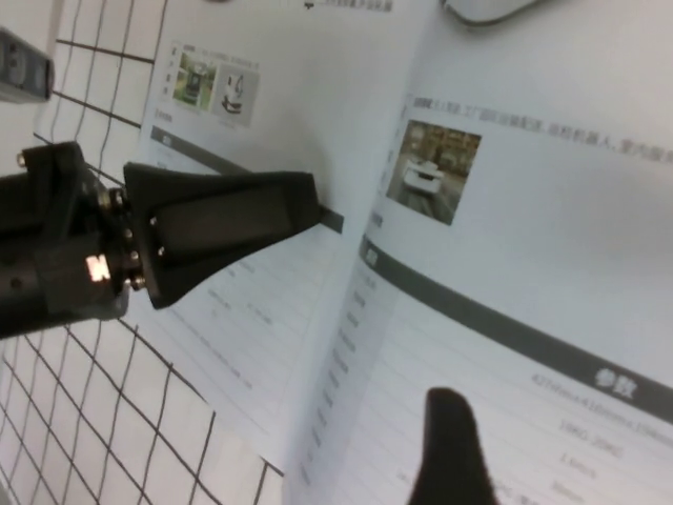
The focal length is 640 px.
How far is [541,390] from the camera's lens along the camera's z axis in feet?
0.549

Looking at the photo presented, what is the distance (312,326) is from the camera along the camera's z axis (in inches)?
10.79

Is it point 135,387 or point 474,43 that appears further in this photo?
point 135,387

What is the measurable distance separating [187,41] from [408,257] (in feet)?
0.760

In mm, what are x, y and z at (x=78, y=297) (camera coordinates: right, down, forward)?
(-82, 10, 205)

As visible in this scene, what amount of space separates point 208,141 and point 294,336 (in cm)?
12.9

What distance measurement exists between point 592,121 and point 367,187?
10.9cm

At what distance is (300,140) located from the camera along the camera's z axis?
11.40 inches

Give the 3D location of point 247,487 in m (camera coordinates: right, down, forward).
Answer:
(-0.041, 0.106, 0.307)

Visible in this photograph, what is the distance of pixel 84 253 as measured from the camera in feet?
0.669

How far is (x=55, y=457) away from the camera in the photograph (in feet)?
1.589

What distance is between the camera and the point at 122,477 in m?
0.402

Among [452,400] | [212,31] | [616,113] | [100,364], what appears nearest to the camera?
[452,400]

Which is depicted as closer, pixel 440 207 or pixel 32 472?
pixel 440 207

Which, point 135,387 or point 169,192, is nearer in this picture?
point 169,192

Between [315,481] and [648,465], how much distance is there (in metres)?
0.127

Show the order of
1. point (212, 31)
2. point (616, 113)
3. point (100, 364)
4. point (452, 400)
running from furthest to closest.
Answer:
point (100, 364)
point (212, 31)
point (616, 113)
point (452, 400)

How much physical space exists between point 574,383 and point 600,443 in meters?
0.015

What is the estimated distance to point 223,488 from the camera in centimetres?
32.2

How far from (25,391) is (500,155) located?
48.9cm

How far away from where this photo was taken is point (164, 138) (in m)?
0.387

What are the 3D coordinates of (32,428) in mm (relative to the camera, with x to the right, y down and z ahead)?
(-246, 132, 523)

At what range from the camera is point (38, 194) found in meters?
0.227
